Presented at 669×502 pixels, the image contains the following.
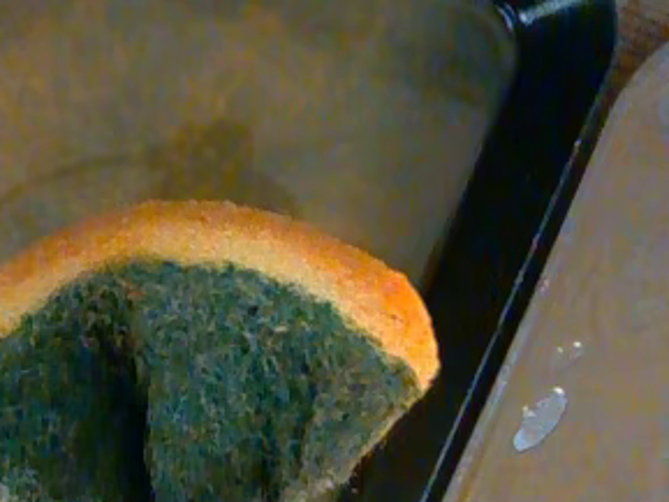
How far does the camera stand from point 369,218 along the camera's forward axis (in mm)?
227

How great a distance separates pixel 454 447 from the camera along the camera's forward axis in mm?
199

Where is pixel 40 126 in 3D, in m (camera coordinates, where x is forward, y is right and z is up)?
(0.208, -0.086, 0.037)

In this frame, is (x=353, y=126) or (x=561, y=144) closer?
(x=561, y=144)

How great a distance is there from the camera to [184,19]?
8.34 inches

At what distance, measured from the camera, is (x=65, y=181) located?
211 millimetres

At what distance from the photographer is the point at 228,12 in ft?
0.701

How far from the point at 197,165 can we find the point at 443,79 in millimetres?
75

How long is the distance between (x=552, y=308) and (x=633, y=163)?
48 millimetres

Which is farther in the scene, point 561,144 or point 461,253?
point 461,253

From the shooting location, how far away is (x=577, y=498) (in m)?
0.249

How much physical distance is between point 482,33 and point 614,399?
0.117 meters

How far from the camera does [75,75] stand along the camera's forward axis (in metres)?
0.208

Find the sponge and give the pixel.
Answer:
(177, 385)

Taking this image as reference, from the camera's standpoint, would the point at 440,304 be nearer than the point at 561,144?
No

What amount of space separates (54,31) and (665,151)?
0.182 metres

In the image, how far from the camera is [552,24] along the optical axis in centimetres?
21.2

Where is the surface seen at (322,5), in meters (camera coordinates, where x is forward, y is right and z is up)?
(0.218, -0.004, 0.070)
